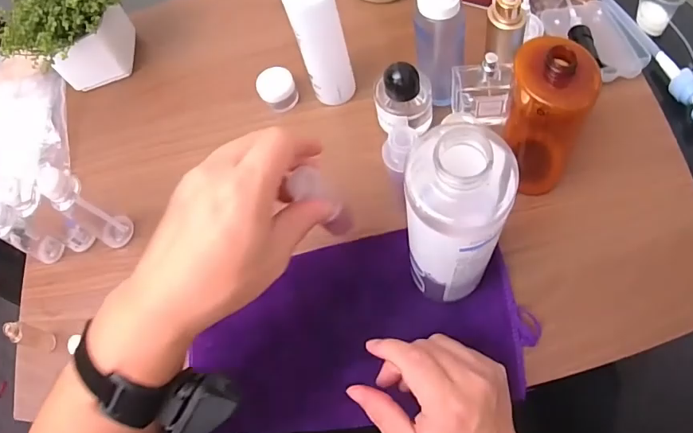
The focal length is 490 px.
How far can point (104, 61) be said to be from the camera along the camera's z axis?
0.533 m

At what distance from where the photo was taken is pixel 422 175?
25.2 cm

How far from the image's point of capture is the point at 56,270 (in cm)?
47.4

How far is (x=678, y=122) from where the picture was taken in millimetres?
469

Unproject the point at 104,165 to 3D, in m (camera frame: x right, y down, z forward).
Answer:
(-0.282, -0.057, 0.521)

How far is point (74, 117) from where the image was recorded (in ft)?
1.831

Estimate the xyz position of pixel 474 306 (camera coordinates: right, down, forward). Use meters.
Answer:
(0.108, 0.076, 0.397)

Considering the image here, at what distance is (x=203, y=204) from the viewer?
0.257m

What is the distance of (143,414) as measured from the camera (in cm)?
26.7

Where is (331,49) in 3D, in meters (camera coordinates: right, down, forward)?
(-0.011, -0.155, 0.439)

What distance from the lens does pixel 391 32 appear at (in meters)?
0.552

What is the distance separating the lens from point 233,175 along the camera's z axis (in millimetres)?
260
